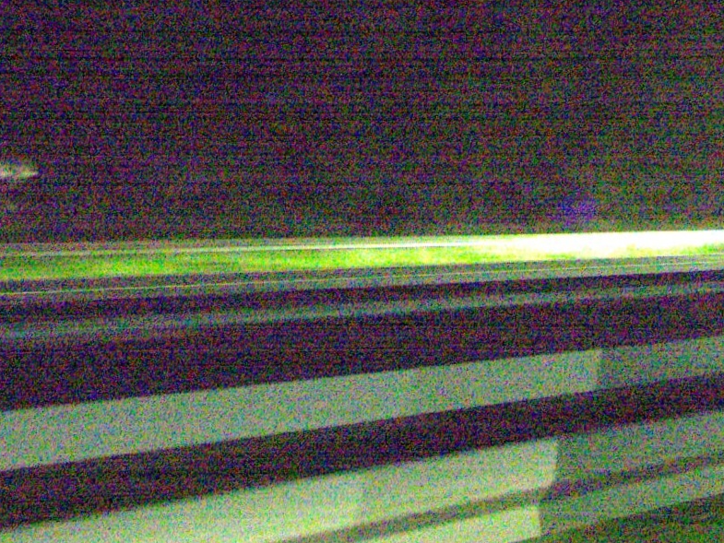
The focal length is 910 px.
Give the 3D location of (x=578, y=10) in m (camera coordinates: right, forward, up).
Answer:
(9.55, 39.37, 11.03)

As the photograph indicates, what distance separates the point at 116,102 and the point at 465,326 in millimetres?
21791

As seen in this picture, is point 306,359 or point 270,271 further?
point 270,271

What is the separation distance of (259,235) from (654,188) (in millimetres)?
19529

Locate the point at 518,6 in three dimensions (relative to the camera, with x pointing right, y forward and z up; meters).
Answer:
(5.88, 33.57, 9.58)

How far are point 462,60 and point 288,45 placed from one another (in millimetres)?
6848

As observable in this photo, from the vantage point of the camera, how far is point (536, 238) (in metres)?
28.6

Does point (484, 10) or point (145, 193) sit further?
point (484, 10)

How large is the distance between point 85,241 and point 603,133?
74.3 feet

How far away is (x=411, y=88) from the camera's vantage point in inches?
1241

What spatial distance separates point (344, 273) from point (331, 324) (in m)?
15.6

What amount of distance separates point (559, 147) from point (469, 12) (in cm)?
635

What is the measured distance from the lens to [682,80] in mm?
36516

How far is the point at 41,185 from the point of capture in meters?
24.9

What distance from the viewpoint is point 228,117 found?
92.0 ft

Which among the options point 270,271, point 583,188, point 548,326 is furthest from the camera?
point 583,188

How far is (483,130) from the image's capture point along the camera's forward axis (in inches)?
1294

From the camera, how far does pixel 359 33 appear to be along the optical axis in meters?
30.0

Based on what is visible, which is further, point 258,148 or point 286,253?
point 258,148

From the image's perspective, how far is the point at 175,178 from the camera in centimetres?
2653

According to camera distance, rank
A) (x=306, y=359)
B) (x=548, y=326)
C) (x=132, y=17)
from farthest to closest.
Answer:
(x=132, y=17) > (x=548, y=326) > (x=306, y=359)

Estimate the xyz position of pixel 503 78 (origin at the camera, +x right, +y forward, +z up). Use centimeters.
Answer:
(507, 3246, 670)

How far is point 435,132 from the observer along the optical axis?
32.3 meters
